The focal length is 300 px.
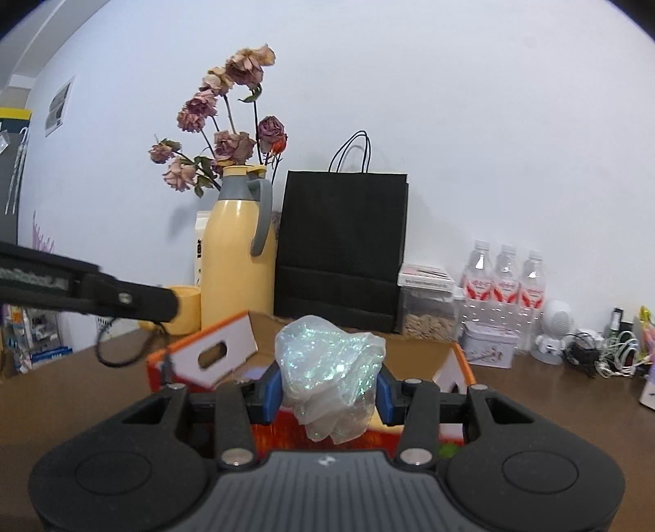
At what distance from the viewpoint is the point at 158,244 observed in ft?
2.847

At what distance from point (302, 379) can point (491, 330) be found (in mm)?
502

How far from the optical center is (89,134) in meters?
0.946

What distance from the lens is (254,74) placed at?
391 millimetres

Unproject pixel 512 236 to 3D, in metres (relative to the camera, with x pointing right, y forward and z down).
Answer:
(0.399, 0.562, -0.127)

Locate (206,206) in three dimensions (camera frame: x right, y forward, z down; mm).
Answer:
(-343, 784, -252)

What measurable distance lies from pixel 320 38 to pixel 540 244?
74.9 cm

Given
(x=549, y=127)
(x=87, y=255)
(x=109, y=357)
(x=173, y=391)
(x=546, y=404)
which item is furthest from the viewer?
(x=87, y=255)

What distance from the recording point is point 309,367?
0.398 ft

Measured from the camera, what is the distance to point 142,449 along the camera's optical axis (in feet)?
0.167

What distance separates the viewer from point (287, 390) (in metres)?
0.116

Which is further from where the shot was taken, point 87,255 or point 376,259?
point 87,255

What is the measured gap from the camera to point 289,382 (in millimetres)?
117

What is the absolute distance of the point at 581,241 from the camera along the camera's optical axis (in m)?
0.504

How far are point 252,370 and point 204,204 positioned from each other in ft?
1.865

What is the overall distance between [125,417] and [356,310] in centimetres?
52.7

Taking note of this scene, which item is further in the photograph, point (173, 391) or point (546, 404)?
point (546, 404)
